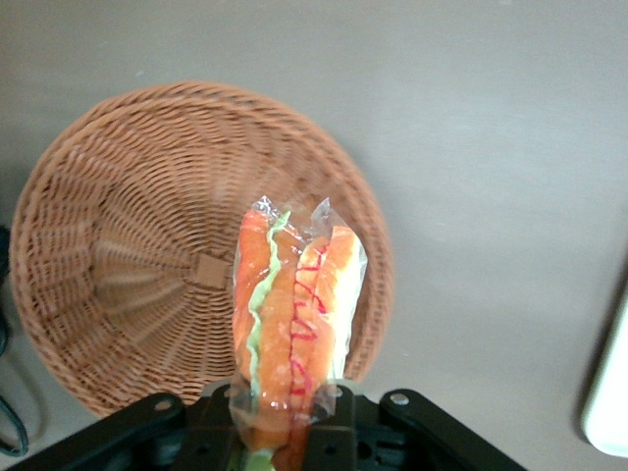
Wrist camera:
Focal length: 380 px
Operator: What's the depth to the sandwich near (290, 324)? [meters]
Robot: 0.120 meters, roughly.
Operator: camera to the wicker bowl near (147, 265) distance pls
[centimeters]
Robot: About 32.7 centimeters from the camera.
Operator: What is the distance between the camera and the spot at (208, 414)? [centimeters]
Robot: I'd say 10.7 centimeters.
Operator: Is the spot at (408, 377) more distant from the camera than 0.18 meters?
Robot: yes
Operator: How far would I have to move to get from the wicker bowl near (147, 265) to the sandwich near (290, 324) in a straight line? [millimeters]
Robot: I'd say 248 millimeters.
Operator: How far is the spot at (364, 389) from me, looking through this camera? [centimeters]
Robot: Somewhere near 36.7 centimeters.
